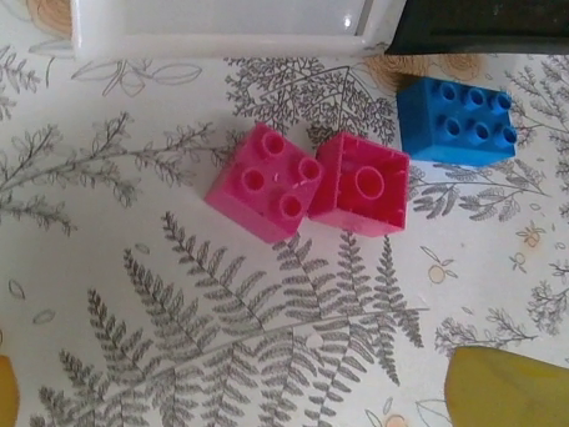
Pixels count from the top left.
If you stood in front of the camera looking at it, would the blue brick at (454,122) be on your left? yes
Turn the image upside down: which of the blue brick at (454,122) or the small magenta-pink lego brick at (265,190) would now appear higher? the small magenta-pink lego brick
Suppose the blue brick at (454,122) moved straight down the image without any sideways drift. Would it end up in the left half of the frame? no
